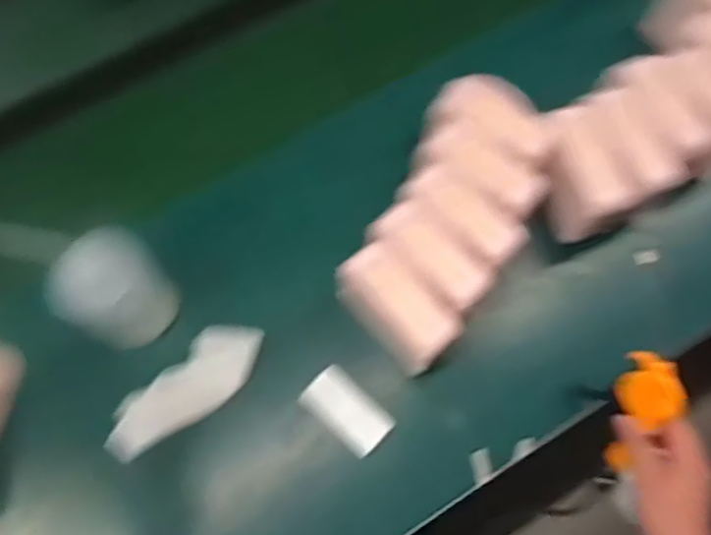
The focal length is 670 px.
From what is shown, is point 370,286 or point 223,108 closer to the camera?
point 370,286

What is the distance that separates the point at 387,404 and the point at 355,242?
18.3 centimetres

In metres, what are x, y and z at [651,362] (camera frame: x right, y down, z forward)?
(0.262, 0.084, 0.593)

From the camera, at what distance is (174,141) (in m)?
0.72

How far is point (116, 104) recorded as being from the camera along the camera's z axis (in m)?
0.70

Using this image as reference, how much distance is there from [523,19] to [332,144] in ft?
1.30

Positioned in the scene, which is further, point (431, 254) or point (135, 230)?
point (135, 230)

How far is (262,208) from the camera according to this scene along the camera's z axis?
746 mm

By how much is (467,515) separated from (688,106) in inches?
29.33

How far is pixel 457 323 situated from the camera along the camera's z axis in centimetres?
63.9

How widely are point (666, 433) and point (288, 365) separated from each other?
37.8 cm

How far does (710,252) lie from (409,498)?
1.548 feet

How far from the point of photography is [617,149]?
69.1 centimetres

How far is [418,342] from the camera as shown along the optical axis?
0.64 m

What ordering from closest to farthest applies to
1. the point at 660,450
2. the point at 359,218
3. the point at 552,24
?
1. the point at 660,450
2. the point at 359,218
3. the point at 552,24

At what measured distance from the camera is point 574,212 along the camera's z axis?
69.7 cm

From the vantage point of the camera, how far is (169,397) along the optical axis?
26.93 inches

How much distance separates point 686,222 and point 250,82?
53.9cm

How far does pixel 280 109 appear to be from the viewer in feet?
2.42

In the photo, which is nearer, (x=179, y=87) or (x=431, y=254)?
(x=431, y=254)

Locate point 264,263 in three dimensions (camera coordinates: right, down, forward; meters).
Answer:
(-0.101, -0.005, 0.744)

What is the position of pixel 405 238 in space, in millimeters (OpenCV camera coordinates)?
(49, -28, 655)

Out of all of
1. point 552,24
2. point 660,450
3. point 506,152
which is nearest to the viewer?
point 660,450
